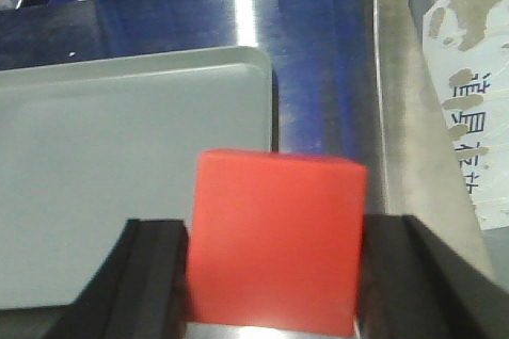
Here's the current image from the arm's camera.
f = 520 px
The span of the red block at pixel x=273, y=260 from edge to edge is 32 mm.
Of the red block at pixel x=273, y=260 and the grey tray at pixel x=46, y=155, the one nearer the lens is the red block.
